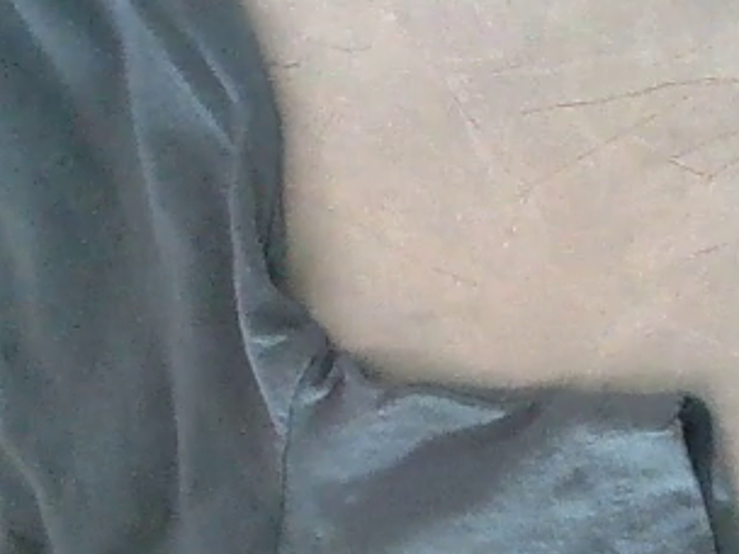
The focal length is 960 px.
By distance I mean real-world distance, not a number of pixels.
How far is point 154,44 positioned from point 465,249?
9.9 cm

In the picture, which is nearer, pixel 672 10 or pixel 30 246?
pixel 672 10

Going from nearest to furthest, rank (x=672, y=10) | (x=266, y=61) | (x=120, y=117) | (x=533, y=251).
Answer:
(x=672, y=10), (x=533, y=251), (x=266, y=61), (x=120, y=117)

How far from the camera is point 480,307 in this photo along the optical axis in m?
0.225

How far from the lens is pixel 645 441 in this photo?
0.202 metres

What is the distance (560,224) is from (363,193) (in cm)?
5.4

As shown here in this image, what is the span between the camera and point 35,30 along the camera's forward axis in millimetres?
284

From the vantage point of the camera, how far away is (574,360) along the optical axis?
0.212 m

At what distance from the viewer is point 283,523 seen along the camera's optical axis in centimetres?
27.7

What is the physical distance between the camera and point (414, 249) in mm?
235

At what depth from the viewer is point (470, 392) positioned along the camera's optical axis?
9.09 inches

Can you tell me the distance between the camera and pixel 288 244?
260 millimetres

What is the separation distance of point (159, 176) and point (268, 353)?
0.188ft

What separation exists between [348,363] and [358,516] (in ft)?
0.144

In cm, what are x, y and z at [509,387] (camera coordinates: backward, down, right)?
(-22.3, 2.6, 3.3)

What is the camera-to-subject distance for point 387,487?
250 millimetres

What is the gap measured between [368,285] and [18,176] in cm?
12.1

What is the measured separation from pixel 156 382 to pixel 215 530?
0.050 meters

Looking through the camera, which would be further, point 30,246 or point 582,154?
point 30,246

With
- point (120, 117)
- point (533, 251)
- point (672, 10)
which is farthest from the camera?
point (120, 117)

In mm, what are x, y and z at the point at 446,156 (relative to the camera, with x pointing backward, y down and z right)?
(-225, -27, 18)

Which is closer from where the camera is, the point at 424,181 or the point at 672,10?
the point at 672,10

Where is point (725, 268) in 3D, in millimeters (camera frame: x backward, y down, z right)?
(-188, -2, 71)
